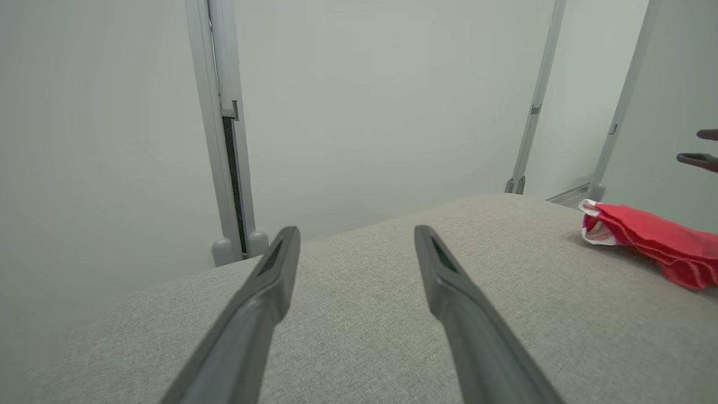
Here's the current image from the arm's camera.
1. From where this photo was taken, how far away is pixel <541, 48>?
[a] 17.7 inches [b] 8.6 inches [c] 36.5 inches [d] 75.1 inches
c
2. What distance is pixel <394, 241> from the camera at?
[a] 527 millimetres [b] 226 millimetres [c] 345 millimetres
c
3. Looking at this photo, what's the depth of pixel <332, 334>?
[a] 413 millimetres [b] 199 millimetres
b
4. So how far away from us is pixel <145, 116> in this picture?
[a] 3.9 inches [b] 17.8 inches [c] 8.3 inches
b
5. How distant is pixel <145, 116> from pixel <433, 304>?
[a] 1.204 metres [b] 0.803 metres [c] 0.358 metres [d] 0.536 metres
d
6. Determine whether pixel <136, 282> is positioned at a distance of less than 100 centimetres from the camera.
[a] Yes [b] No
a
